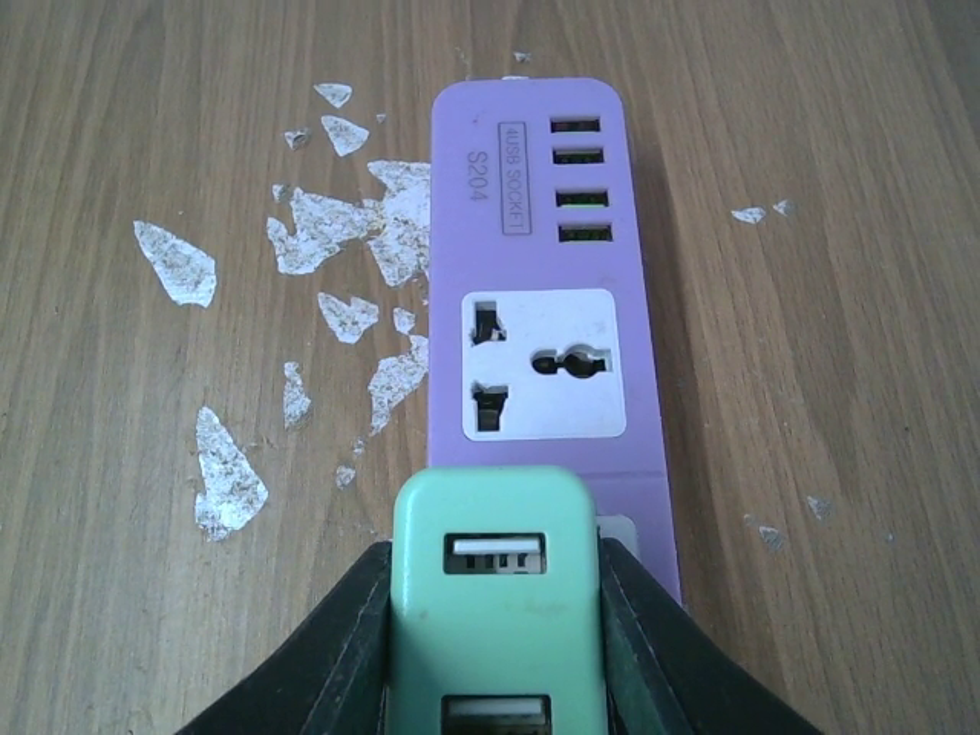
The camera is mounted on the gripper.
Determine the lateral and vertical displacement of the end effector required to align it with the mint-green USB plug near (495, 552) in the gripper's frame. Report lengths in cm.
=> left by 0.0 cm / up by 2.0 cm
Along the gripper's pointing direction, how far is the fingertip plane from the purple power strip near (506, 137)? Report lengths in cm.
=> 8.5 cm
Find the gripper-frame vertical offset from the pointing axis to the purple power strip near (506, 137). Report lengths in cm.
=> up by 5.8 cm
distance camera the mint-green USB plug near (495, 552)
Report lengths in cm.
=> 7.3 cm
